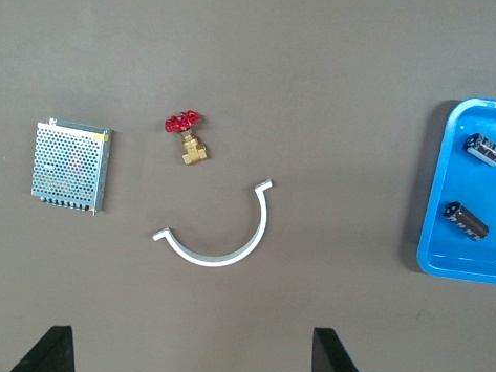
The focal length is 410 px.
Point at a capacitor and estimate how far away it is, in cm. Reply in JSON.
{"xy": [462, 218], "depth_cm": 59.0}
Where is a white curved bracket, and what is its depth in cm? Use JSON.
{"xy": [192, 257], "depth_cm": 63.4}
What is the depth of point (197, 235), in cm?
64.5
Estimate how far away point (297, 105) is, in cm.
59.8
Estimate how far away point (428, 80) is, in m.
0.582
